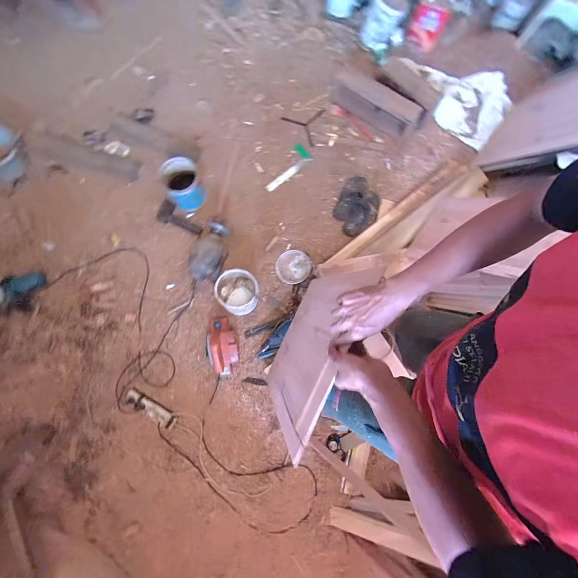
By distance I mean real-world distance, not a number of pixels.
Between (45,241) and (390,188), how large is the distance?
1.981 meters

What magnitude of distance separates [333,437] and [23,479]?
1414mm

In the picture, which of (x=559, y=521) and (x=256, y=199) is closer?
(x=559, y=521)

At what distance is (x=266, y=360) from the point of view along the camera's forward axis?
138.6cm

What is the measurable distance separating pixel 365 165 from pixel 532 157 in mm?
818

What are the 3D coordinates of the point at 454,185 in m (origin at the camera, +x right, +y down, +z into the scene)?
(0.927, -0.583, 1.538)

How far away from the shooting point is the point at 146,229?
5.041 ft

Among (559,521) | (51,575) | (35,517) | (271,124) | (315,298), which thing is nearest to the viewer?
(559,521)

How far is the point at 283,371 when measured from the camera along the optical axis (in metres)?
0.747

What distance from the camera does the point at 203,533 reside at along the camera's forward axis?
1.281 meters

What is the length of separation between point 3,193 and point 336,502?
2.381 m

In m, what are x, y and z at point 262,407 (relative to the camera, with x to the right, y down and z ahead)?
(-0.129, 0.574, 1.333)

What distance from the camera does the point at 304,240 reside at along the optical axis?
5.064ft

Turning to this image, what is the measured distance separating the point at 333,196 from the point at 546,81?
166.7cm

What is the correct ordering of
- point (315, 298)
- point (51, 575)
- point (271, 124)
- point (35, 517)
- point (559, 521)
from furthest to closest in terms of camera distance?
point (271, 124)
point (35, 517)
point (51, 575)
point (315, 298)
point (559, 521)

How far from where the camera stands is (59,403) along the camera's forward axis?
4.436 ft

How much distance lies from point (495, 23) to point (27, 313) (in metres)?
3.307

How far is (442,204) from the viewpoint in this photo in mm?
1461

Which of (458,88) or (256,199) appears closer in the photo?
(256,199)

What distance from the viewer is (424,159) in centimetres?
168.7

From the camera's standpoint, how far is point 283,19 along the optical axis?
1.925 m

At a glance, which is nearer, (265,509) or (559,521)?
(559,521)

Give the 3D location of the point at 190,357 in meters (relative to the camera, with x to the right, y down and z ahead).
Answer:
(-0.491, 0.341, 1.369)
